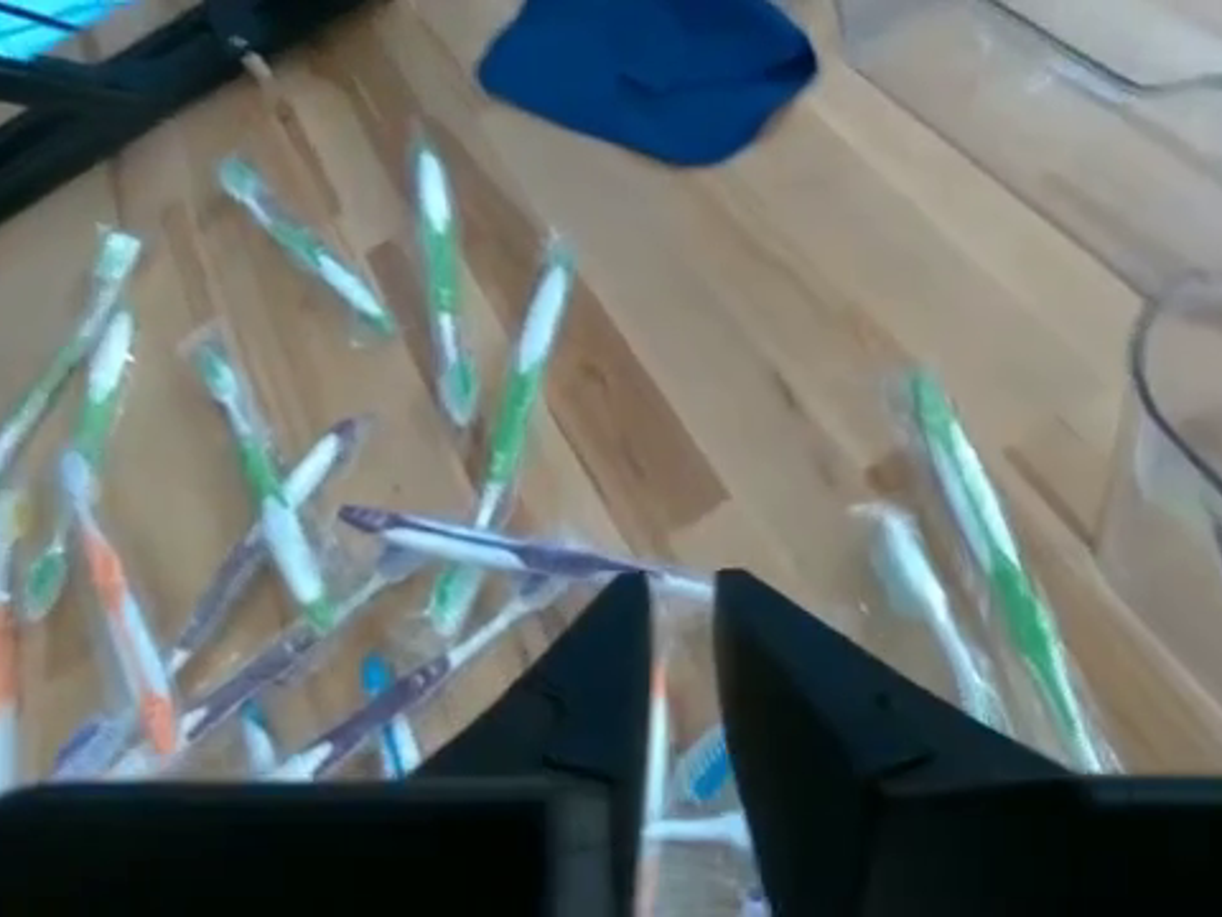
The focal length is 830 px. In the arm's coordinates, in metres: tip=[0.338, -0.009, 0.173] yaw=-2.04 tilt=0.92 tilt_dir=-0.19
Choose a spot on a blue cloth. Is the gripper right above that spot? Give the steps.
Blue cloth: pixel (660, 62)
Spot straight below the gripper: (841, 780)
Error right in the picture ≈ -0.047 m
Error up in the picture ≈ 0.349 m
Picture right, in the arm's axes = (cos(yaw), sin(yaw)) = (cos(-2.04), sin(-2.04)) = (-0.452, -0.892)
Picture up, in the arm's axes = (-sin(yaw), cos(yaw)) = (0.892, -0.452)
Move = error right · picture right + error up · picture up = -0.047 · (-0.452, -0.892) + 0.349 · (0.892, -0.452) = (0.333, -0.116) m
Target = tip + move = (0.338, -0.009) + (0.333, -0.116) = (0.671, -0.125) m
Length of the move = √(0.333² + (-0.116)²) = 0.353 m
Lined up (within 0.02 m)? 0.353 ≥ 0.02, so no
